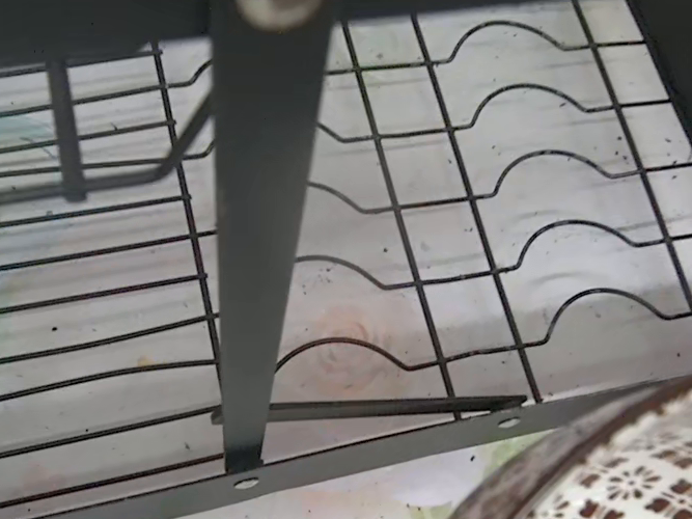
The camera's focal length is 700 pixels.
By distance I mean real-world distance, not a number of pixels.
| point (521, 500) → point (93, 456) length | 23 centimeters |
| distance camera to point (273, 2) | 7 centimeters |
| d(point (95, 441), point (273, 2)) | 25 centimeters |
| point (93, 456) depth | 27 centimeters |
| point (618, 496) farther than point (521, 500) by | 4 centimeters |
| point (65, 329) camera depth | 29 centimeters |
